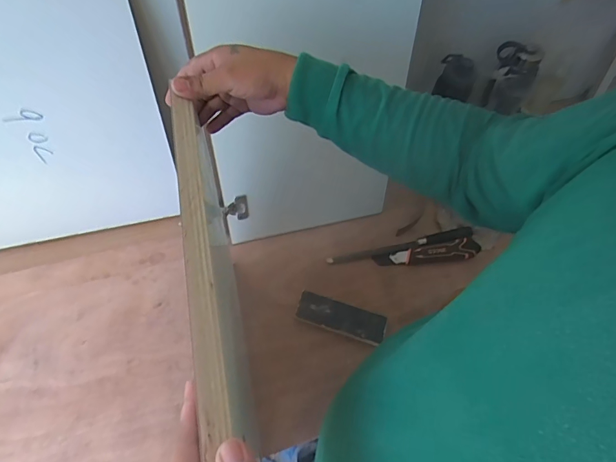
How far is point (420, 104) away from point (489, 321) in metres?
0.262

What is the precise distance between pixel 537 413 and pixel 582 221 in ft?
0.354

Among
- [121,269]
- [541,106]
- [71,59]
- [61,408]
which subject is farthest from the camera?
[541,106]

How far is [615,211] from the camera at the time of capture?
211 mm

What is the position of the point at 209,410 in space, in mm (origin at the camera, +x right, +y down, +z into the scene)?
(-67, 122, 271)

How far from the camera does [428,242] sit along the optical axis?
34.01 inches

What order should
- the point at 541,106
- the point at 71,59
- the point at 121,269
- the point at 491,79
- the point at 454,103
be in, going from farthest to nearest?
the point at 541,106
the point at 491,79
the point at 121,269
the point at 71,59
the point at 454,103

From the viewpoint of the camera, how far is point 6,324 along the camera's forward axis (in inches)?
28.78

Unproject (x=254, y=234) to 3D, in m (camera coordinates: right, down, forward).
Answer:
(-0.115, 0.008, 0.851)

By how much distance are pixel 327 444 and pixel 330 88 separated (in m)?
0.348

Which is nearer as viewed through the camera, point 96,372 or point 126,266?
point 96,372

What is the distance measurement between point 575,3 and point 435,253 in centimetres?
60.5

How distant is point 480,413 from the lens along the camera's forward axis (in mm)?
227

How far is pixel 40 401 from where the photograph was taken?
2.236 feet

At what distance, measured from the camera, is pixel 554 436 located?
185mm

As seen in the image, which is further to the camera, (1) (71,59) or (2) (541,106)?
(2) (541,106)

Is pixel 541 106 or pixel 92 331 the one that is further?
pixel 541 106

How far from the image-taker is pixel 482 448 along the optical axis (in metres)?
0.217

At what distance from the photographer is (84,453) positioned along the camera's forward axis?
0.642 meters

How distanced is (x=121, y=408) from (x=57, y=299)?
0.251 meters

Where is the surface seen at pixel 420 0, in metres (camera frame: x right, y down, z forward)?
(0.189, -0.387, 0.669)

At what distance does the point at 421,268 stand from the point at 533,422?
0.669 meters

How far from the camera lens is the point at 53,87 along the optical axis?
25.08 inches
